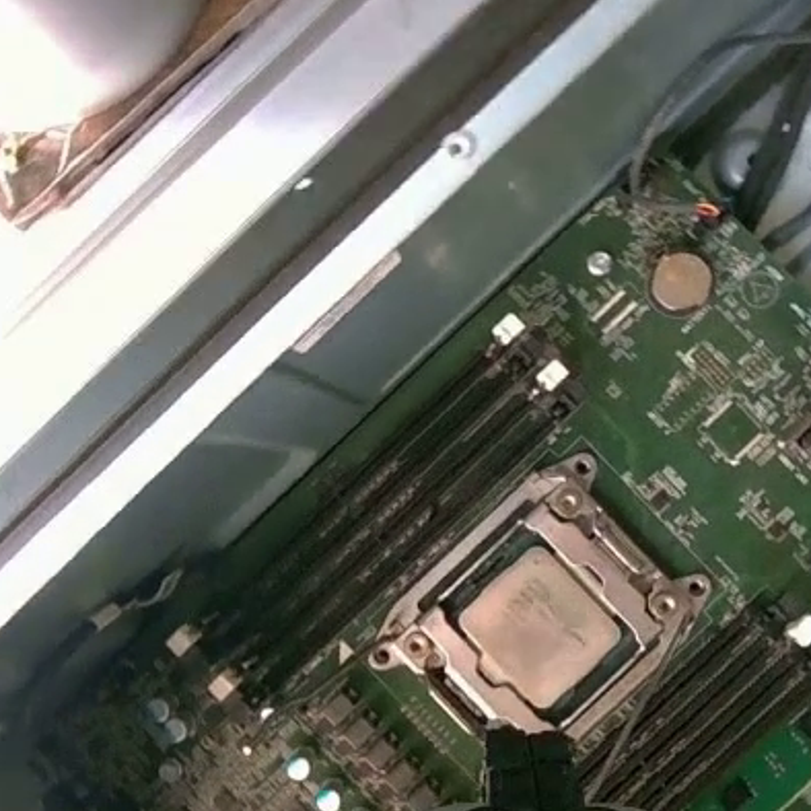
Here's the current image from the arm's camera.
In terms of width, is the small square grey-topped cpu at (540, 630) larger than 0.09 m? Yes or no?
no
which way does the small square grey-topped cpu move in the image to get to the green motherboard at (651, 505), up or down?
up
